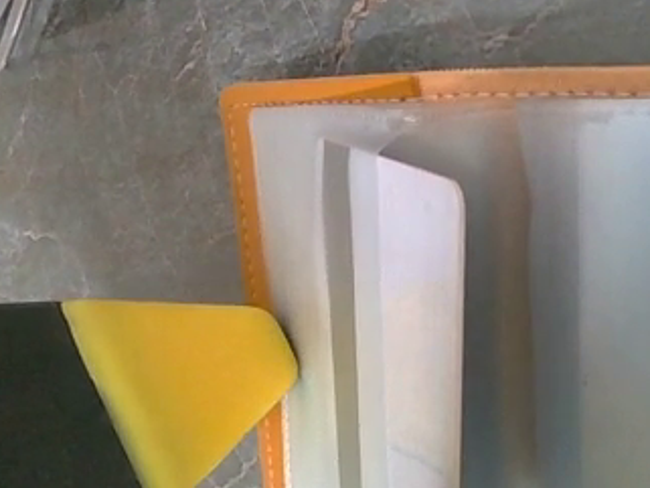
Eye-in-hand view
How far away does point (401,65) sit from the point where this was shot (centimetres)? 12.2
What's the spatial distance between point (201,37) and point (365,140) (centimetres)? 6.0
How far does point (379,189) lie from the point of view of this shot (centimetres)? 11.4
